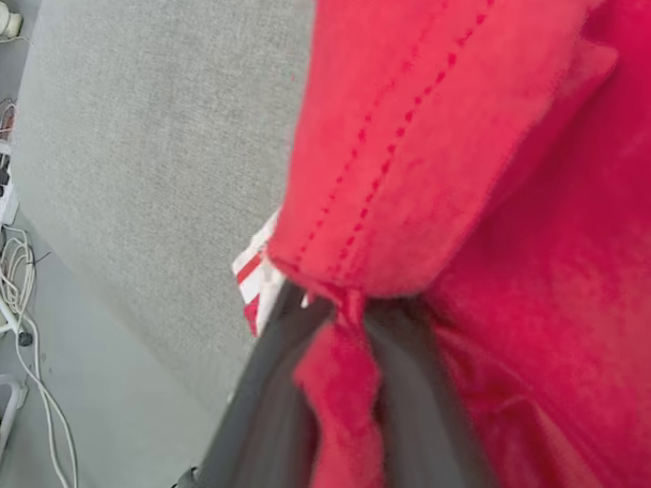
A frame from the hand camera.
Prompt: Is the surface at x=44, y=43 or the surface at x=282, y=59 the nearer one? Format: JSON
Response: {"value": "surface at x=282, y=59"}

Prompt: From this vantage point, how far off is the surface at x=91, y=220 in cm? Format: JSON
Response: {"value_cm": 31.7}

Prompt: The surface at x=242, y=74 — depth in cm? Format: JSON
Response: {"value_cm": 21.2}

